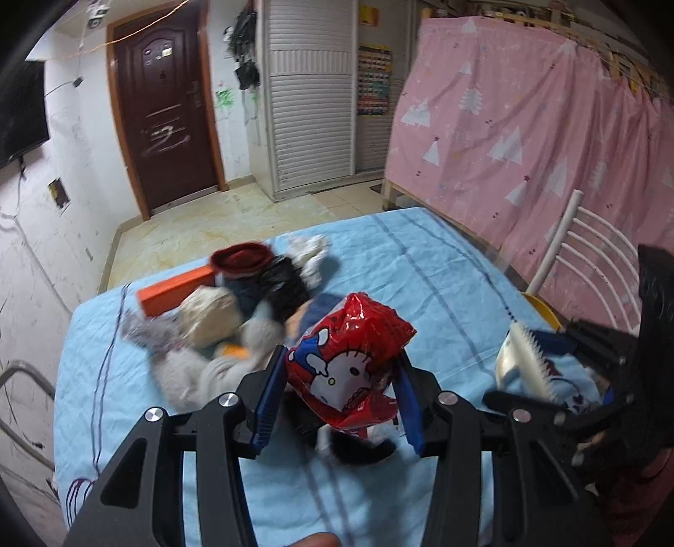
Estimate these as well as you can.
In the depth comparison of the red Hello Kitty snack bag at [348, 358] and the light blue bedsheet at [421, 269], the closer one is the red Hello Kitty snack bag.
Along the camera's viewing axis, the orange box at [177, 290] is 21.3 cm out.
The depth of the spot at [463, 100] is 103.0 cm.
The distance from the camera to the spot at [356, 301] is 10.0 cm.
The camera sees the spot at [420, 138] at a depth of 133.4 cm.
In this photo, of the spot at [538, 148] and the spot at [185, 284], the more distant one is the spot at [538, 148].
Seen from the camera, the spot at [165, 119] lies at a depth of 149.8 cm.
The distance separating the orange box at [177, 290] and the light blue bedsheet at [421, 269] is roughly 26.5 cm.
